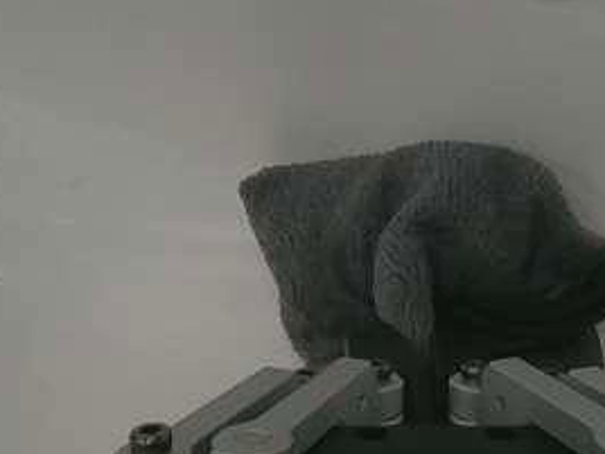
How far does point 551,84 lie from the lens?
203 millimetres

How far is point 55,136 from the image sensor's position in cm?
26.2

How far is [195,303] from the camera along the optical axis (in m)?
0.26

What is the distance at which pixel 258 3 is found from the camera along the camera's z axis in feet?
0.71

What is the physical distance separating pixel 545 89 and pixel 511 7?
0.072ft

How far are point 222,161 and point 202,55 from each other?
31 millimetres

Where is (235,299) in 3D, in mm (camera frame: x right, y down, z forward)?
(-19, 20, 257)

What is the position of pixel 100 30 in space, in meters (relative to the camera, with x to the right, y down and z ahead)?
(-0.054, -0.053, 0.237)

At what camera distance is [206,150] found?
0.805ft

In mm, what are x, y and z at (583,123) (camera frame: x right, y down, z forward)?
(68, -25, 207)

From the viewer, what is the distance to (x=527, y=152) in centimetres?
21.5

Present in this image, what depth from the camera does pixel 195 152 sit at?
0.25 m

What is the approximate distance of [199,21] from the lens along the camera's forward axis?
0.23m

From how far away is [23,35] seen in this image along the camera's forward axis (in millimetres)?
246
